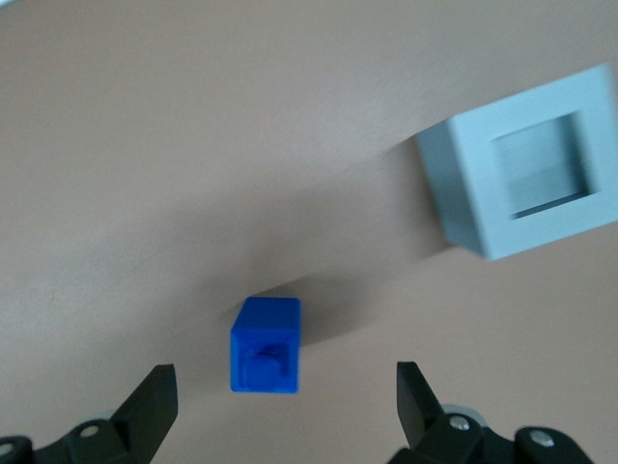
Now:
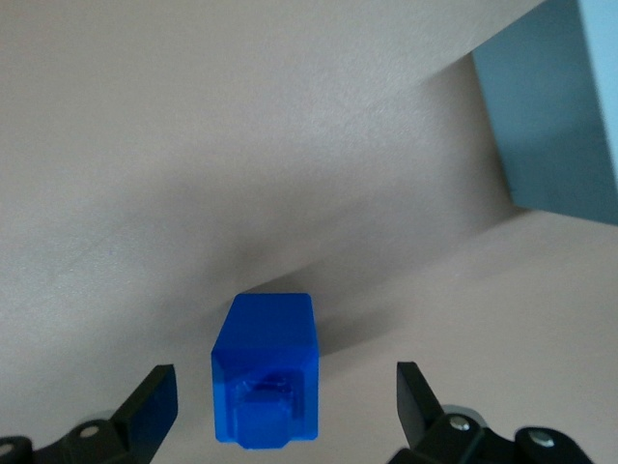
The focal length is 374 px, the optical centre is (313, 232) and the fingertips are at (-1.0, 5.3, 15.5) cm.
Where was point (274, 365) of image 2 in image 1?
[270, 340]
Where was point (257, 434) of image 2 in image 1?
[259, 380]
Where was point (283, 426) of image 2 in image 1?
[274, 377]
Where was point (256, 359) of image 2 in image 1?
[259, 335]
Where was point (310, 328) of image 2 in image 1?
[297, 319]
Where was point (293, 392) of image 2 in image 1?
[281, 358]
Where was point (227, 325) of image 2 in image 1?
[241, 315]
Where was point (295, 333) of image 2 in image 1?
[286, 322]
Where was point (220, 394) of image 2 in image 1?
[235, 356]
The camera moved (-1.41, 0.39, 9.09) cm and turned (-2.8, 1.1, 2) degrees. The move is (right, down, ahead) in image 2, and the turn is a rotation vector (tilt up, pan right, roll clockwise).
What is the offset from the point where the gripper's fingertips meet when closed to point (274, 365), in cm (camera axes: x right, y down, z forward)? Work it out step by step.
In image 1: (270, 340)
Lens distortion: small
Without the rotation = (270, 340) rotated by (2.8, -1.1, -2) degrees = (267, 322)
Disparity in y = 322 - 365 = -43 px
Pixels from centre = 322 - 232 = 90 px
Depth = (focal length * move down - pixels from centre * move ahead) / disparity = (374 * 0.39 - 90 * 9.09) / (-43) = (145.86 - 818.1) / (-43) = -672.24 / (-43) = 15.6 cm
Right of the camera = (x - centre x) * depth / focal length = (274 - 313) * 15.6 / 374 = -1.6 cm
Down from the camera = (y - centre y) * depth / focal length = (365 - 232) * 15.6 / 374 = 5.5 cm
Offset = (right, down, depth) - fingertips = (-1.6, 5.5, 15.6) - (-1.0, 5.3, 15.5) = (-0.6, 0.2, 0.1) cm
If I closed now, would that point be between the fingertips? yes
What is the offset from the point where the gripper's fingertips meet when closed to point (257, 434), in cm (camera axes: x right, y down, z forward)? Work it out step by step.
In image 1: (259, 380)
Lens distortion: small
Without the rotation = (259, 380) rotated by (2.8, -1.1, -2) degrees = (257, 362)
Disparity in y = 362 - 434 = -72 px
Pixels from centre = 362 - 232 = 130 px
Depth = (focal length * move down - pixels from centre * move ahead) / disparity = (374 * 0.39 - 130 * 9.09) / (-72) = (145.86 - 1181.7) / (-72) = -1035.84 / (-72) = 14.4 cm
Right of the camera = (x - centre x) * depth / focal length = (257 - 313) * 14.4 / 374 = -2.2 cm
Down from the camera = (y - centre y) * depth / focal length = (434 - 232) * 14.4 / 374 = 7.8 cm
Offset = (right, down, depth) - fingertips = (-2.2, 7.8, 14.4) - (-1.0, 5.3, 15.5) = (-1.2, 2.5, -1.1) cm
If I closed now, would that point be between the fingertips? no
